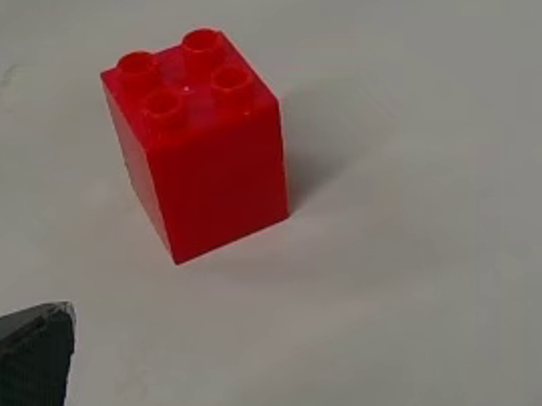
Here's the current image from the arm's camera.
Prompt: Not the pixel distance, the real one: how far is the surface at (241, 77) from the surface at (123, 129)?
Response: ~2.9 cm

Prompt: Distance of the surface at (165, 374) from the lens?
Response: ~15.9 cm

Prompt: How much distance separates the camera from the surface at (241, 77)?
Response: ~17.1 cm

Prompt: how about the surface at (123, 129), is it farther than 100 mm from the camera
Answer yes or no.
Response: yes

